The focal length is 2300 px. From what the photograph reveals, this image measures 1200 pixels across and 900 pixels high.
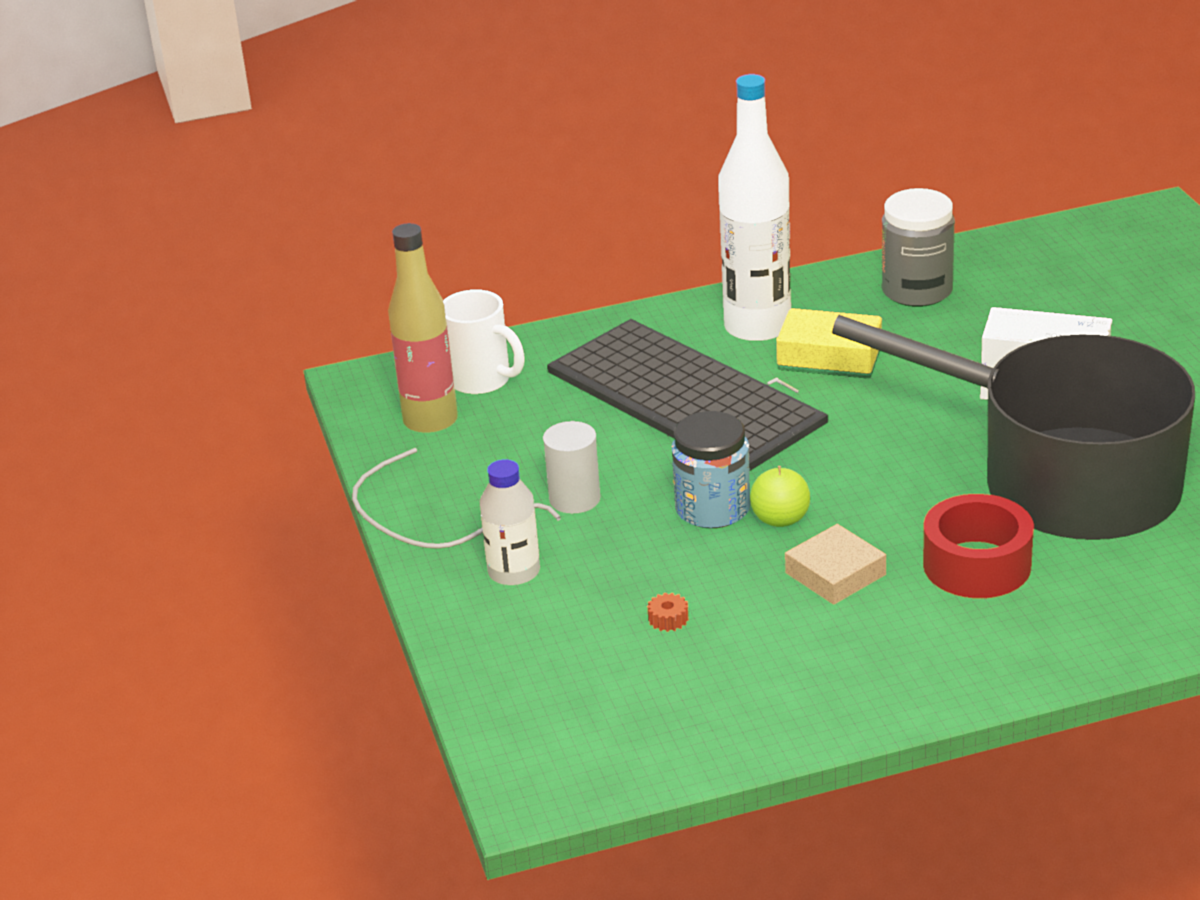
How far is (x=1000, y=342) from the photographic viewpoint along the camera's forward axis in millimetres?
2411

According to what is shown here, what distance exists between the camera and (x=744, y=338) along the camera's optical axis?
258.8 centimetres

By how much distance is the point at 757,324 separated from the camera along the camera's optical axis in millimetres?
2573

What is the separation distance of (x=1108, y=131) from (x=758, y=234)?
198.3 cm

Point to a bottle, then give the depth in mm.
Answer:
[754,224], 2501 mm

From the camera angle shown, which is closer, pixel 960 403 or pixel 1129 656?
pixel 1129 656

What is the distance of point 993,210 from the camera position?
4.07m

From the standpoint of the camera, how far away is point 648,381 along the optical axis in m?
2.50

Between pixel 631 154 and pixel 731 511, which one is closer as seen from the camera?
pixel 731 511

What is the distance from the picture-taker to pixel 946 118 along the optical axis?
438.3cm

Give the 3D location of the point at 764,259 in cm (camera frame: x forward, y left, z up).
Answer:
(252.7, -18.1, 20.9)

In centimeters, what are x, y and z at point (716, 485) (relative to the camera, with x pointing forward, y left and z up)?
(225.8, -11.4, -3.5)

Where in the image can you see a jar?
[918,248]

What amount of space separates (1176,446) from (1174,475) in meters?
0.04

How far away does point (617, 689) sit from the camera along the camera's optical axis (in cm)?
210.0

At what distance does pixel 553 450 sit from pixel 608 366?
0.26 m

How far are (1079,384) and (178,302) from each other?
204.2 centimetres

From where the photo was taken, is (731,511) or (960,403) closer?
(731,511)

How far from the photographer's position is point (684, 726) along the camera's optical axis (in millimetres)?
2052
